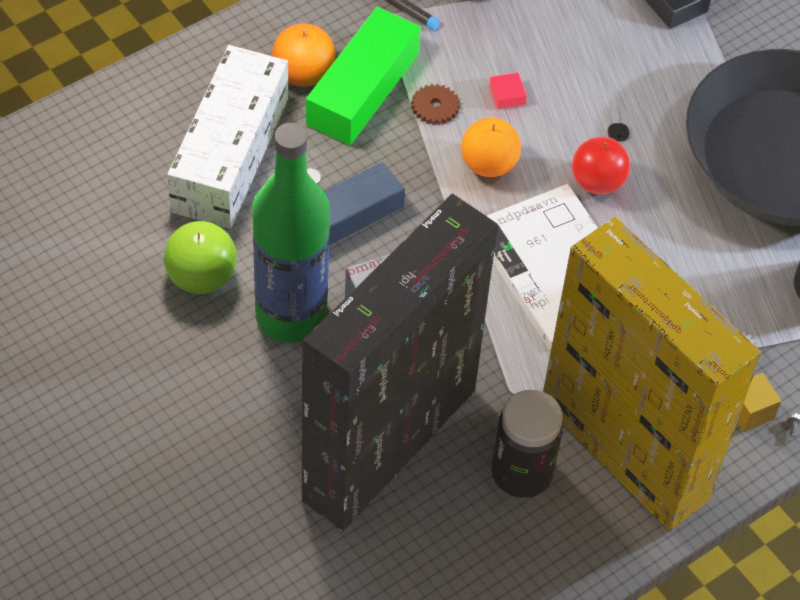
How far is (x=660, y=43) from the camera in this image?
2.42 meters

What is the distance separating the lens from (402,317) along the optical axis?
1.84 metres

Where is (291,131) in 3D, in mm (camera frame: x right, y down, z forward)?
(-102, -158, 1948)

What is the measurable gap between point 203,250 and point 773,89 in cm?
69.9

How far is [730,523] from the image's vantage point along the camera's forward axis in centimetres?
207.7

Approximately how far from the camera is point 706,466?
1.99 meters

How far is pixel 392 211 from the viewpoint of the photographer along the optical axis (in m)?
2.27

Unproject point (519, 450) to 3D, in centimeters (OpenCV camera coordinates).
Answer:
(11.5, 14.5, 200.3)

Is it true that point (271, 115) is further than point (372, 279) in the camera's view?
Yes

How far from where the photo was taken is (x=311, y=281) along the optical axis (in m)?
2.09

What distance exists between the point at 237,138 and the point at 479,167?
26.5cm

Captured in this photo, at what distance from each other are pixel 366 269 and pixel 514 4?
0.47 metres

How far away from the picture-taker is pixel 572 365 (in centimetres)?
203.8

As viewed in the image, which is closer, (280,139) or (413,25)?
(280,139)

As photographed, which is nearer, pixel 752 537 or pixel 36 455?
pixel 36 455

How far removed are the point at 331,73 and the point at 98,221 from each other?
12.12 inches

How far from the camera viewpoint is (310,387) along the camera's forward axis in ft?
6.16
